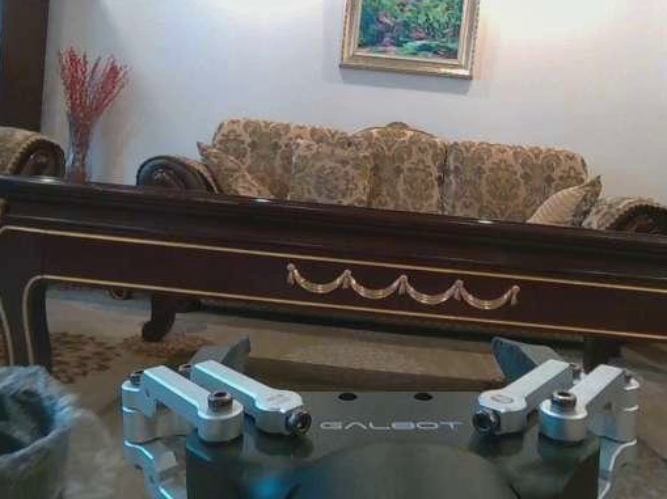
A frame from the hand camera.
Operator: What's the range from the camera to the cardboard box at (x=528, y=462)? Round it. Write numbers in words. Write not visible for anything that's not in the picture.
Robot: not visible
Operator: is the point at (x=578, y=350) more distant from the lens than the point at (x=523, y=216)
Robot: no
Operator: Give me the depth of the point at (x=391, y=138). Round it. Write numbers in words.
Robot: nine feet
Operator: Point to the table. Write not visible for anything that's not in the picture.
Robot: (x=395, y=266)
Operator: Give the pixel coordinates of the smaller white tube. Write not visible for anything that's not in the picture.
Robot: not visible
